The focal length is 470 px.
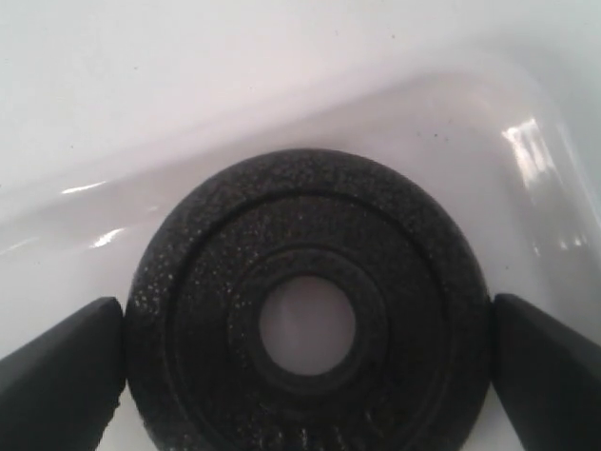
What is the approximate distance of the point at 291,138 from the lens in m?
0.140

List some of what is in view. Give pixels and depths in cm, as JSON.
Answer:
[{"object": "white tray", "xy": [444, 122], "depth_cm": 13.9}, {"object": "black plate", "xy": [306, 311], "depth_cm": 13.1}]

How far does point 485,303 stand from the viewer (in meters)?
0.117

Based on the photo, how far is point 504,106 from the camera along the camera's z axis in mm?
136

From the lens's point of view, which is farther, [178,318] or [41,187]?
[41,187]

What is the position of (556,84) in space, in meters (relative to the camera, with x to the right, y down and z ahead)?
(0.077, -0.042, 0.140)

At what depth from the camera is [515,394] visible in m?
0.107

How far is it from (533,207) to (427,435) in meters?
0.068

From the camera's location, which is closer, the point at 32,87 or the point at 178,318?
the point at 178,318

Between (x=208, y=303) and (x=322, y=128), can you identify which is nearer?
(x=208, y=303)

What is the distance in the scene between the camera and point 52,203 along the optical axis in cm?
14.2

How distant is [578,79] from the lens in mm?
139

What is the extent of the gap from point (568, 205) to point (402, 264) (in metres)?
0.057

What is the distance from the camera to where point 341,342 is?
0.424 ft

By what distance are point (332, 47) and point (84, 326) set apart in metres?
0.104

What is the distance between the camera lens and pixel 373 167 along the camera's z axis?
12.0 centimetres

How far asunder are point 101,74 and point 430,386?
131mm

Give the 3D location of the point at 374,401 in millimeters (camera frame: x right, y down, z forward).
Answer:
(18, 42, 114)
